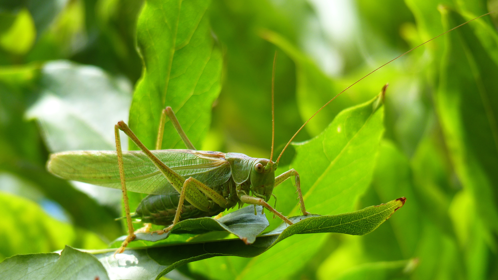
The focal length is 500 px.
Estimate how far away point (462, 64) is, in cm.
11.3
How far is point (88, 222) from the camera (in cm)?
14.9
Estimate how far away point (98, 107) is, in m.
0.137
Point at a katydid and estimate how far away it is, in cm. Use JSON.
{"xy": [182, 174], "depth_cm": 12.0}
